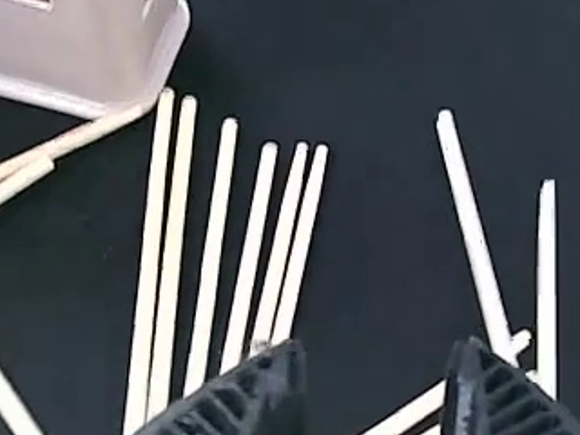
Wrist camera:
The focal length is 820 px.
**Question:** Is pixel 339,334 nearer to the camera than pixel 269,89, or the other way round?
**Answer:** Pixel 339,334.

**Question:** Depth estimate for pixel 535,182, please. I need it in cm.
**Answer:** About 31.0 centimeters.

**Question:** Relative to the camera, is pixel 559,343 nearer than pixel 555,426? Yes or no?
**Answer:** No.

**Question:** Looking at this photo, what's the depth of pixel 426,426 (cm)?
**Answer:** About 26.8 centimeters.

**Question:** Where along the depth axis is pixel 388,350, counting from the camera (cm)?
**Answer:** About 28.0 centimeters.

**Question:** distance from pixel 559,343 to pixel 555,426 (cm)?
**Answer:** About 18.7 centimeters.

**Question:** How far is pixel 535,182 to pixel 426,426 (cm)?
**Answer:** About 10.5 centimeters.

